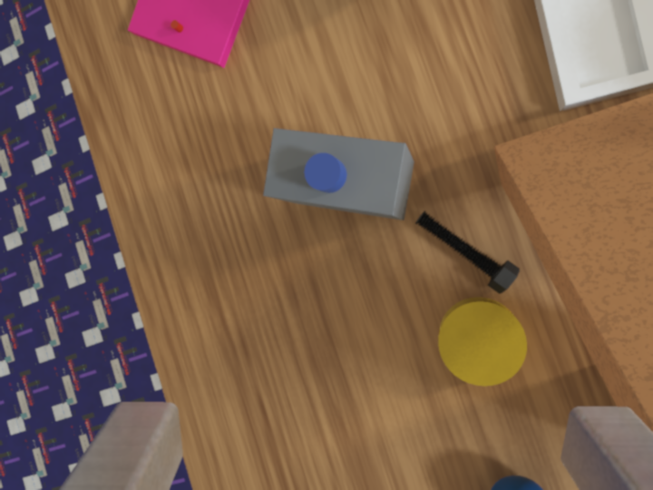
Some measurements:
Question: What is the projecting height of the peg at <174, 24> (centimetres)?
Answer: 0.8

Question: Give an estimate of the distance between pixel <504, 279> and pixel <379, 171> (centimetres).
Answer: 11.1

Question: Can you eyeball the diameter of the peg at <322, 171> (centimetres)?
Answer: 2.1

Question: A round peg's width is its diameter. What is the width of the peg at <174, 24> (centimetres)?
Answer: 0.7

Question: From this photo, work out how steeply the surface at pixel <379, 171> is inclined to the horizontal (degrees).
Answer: 0

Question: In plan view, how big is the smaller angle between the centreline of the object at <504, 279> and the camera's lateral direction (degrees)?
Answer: 36

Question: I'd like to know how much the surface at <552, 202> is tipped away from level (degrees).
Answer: 49

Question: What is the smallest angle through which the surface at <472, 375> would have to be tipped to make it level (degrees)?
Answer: 0

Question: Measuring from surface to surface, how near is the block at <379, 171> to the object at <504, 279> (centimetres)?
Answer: 0.9

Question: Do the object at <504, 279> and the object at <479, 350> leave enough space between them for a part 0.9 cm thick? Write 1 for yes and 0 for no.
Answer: 0

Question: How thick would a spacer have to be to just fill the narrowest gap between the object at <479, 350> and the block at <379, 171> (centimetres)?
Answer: 6.9

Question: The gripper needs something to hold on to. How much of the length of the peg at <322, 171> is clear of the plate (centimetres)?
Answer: 1.7

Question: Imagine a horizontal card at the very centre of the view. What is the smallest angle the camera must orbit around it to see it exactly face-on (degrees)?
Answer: 15

